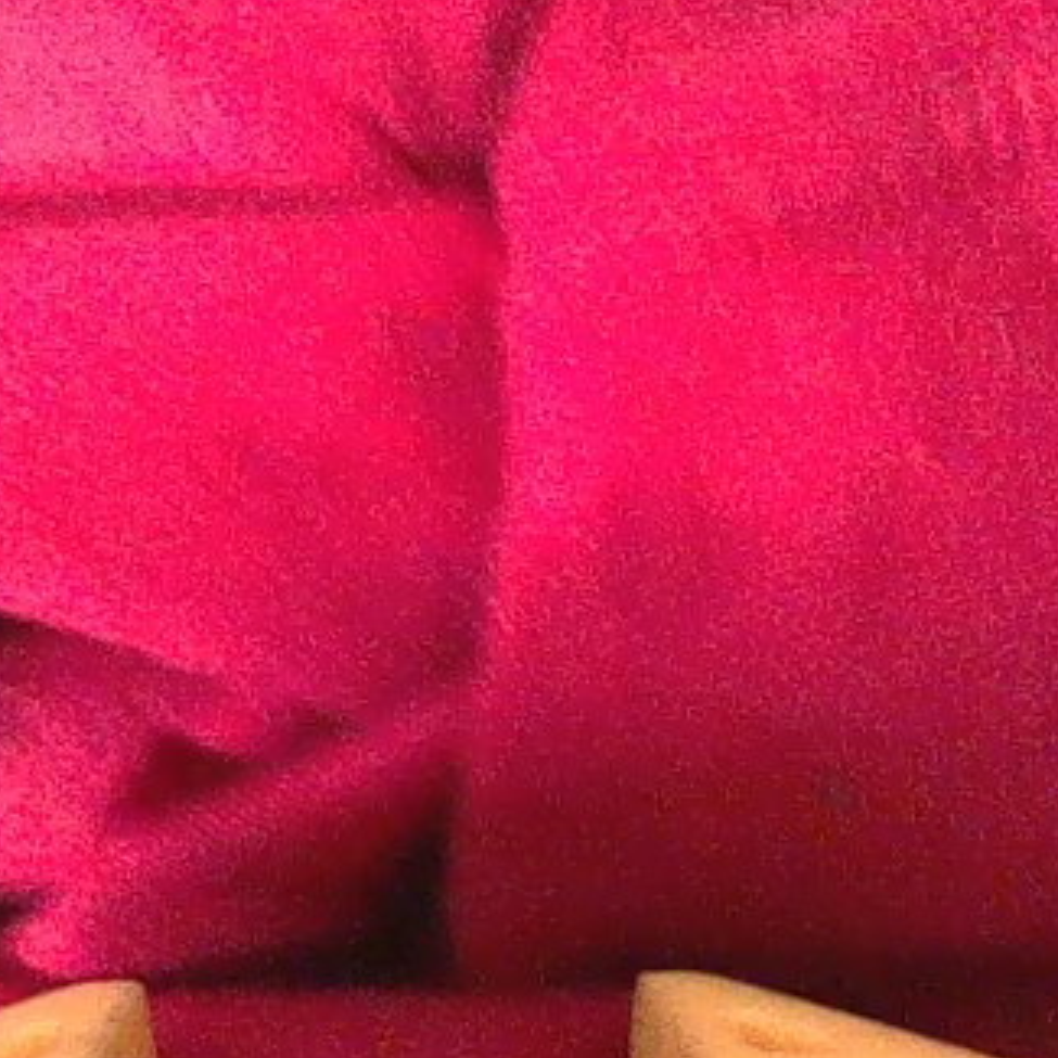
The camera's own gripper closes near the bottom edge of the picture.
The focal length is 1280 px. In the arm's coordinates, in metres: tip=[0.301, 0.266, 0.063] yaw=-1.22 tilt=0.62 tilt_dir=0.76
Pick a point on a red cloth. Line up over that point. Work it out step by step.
Red cloth: at (509, 382)
Going straight down, the gripper lands at: (405, 1026)
Offset right in the image ~ 0.011 m
Offset up in the image ~ 0.047 m
Image right, in the arm's axes = (cos(yaw), sin(yaw)) = (cos(-1.22), sin(-1.22)) = (0.344, -0.939)
Image up, in the arm's axes = (-sin(yaw), cos(yaw)) = (0.939, 0.344)
Move = offset right * image right + offset up * image up = 0.011 * (0.344, -0.939) + 0.047 * (0.939, 0.344) = (0.048, 0.006) m
Goal = tip + move = (0.301, 0.266) + (0.048, 0.006) = (0.349, 0.272) m
Length of the move = sqrt(0.048**2 + 0.006**2) = 0.048 m
Lined up to begin with (within 0.02 m)? 0.048 >= 0.02, so no
